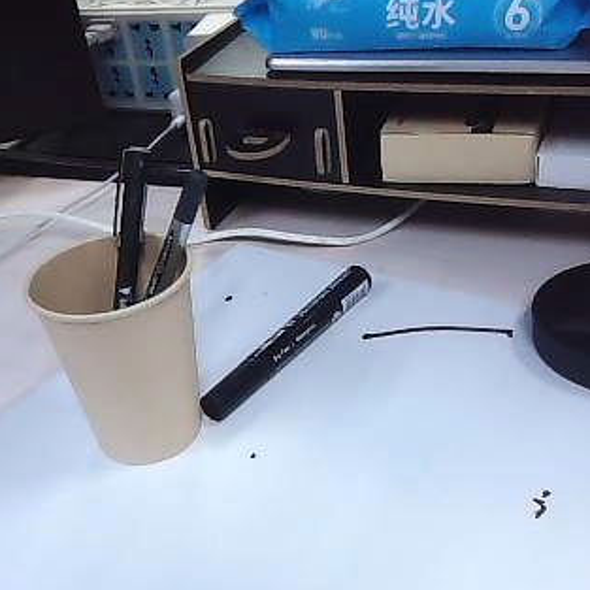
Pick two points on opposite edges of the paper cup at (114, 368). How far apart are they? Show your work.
Actual span ≈ 10.7 cm
Edge pixels: (105, 238), (121, 460)
Span in the image = √((121 − 105)² + (460 − 238)²) = 223 px
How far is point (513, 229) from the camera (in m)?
0.547
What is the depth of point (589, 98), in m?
0.515
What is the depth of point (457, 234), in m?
0.550
